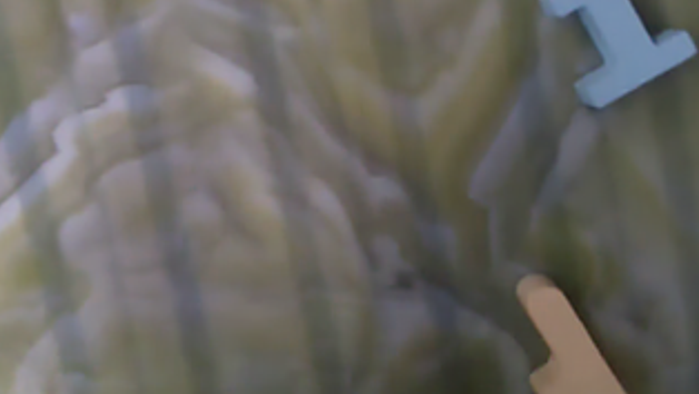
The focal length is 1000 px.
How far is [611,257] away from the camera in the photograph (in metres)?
0.326

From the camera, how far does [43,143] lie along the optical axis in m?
0.311

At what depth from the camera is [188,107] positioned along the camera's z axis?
1.022 ft

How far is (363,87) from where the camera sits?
0.313m

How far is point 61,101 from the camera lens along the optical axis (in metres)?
0.309

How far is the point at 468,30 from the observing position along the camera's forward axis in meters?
0.310

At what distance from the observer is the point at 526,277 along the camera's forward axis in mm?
326

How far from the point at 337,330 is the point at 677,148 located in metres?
0.122

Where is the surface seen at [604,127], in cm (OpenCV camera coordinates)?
(8.0, -2.2, 31.8)

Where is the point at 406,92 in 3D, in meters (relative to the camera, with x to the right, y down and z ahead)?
(0.018, -0.033, 0.313)

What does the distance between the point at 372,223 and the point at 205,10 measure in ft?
0.280

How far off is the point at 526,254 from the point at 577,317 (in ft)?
0.087

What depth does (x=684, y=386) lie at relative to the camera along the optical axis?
1.101 feet

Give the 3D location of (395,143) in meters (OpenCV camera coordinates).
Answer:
(0.014, -0.017, 0.316)

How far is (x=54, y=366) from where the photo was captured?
12.83 inches

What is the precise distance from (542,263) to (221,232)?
4.05 inches

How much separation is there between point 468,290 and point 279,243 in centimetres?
6.3

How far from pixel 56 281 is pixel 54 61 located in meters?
0.071
